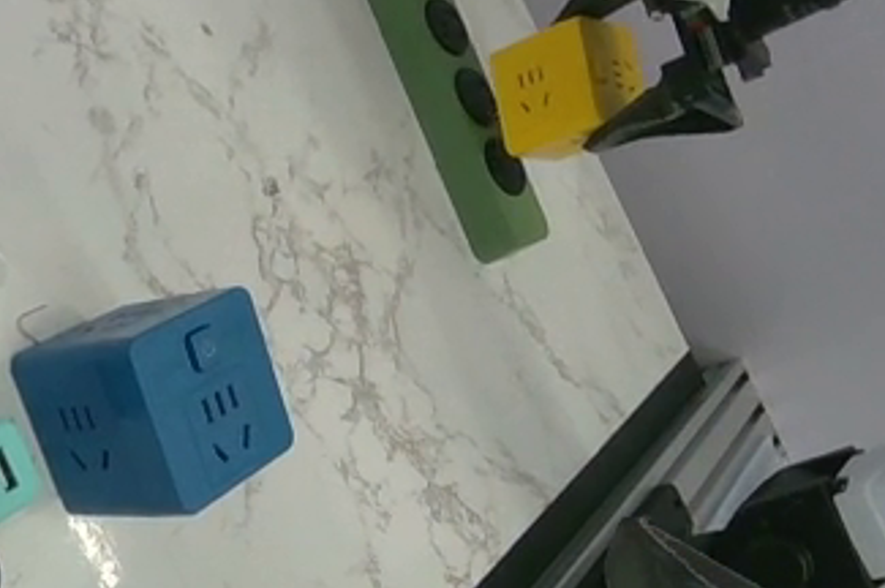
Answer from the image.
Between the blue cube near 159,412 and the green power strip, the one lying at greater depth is the green power strip.
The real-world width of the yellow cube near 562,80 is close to 7.6 cm.
